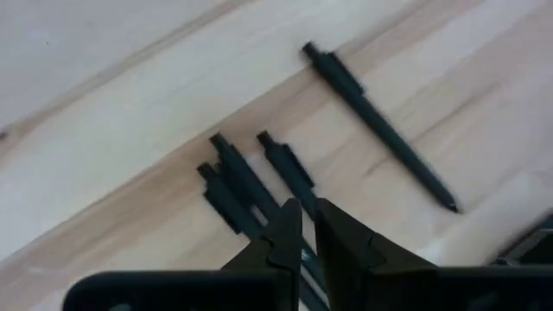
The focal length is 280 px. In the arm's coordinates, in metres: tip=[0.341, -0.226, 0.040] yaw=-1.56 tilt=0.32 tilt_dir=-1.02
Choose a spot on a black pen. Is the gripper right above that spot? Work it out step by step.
Black pen: at (329, 66)
Where the gripper would land: (272, 176)
Error right in the picture ≈ 0.033 m
Error up in the picture ≈ 0.061 m
Picture right, in the arm's axes = (cos(yaw), sin(yaw)) = (cos(-1.56), sin(-1.56)) = (0.011, -1.000)
Picture up, in the arm's axes = (-sin(yaw), cos(yaw)) = (1.000, 0.011)
Move = error right × picture right + error up × picture up = 0.033 × (0.011, -1.000) + 0.061 × (1.000, 0.011) = (0.061, -0.032) m
Target = tip + move = (0.341, -0.226) + (0.061, -0.032) = (0.402, -0.258) m
Distance to move = √(0.061² + (-0.032)²) = 0.069 m
Lined up (within 0.02 m)? 0.069 ≥ 0.02, so no
